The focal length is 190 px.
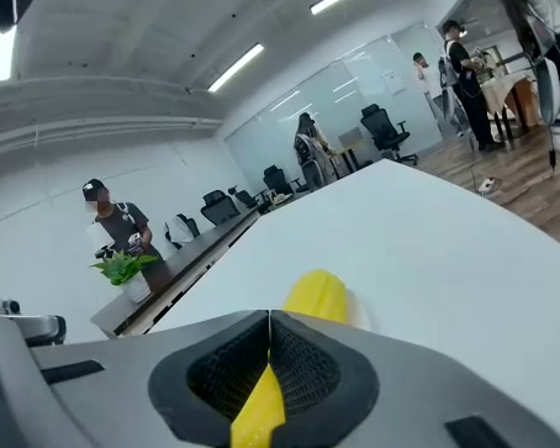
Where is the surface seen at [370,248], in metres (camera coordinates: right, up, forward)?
(0.131, -0.036, 0.258)

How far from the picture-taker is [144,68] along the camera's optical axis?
2349mm

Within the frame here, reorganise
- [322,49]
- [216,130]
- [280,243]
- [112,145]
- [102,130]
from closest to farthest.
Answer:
1. [280,243]
2. [102,130]
3. [112,145]
4. [322,49]
5. [216,130]

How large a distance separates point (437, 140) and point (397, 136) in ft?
3.829

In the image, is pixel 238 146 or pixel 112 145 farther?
pixel 238 146

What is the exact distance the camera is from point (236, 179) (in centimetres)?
489.9

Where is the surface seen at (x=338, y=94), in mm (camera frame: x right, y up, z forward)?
(1267, 2721, 3402)

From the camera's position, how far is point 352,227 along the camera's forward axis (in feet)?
1.136

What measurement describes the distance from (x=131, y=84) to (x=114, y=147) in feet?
4.069

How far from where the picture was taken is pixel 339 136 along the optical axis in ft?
10.184

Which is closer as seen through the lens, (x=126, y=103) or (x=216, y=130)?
(x=126, y=103)

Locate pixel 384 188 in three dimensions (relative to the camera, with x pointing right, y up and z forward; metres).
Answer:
(0.256, 0.086, 0.425)

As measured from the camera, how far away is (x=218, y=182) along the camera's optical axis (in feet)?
14.238

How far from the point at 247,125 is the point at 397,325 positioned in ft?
16.699

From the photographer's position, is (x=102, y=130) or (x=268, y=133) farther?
(x=268, y=133)

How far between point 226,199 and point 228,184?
2.088 metres

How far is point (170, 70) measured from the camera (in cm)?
283.2

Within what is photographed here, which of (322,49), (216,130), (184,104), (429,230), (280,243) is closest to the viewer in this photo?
(429,230)

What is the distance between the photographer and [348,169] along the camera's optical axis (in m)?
3.687

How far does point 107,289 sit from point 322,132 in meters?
4.758

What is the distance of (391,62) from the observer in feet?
8.995

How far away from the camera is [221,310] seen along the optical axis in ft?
0.976

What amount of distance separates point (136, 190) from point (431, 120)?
5.703 metres
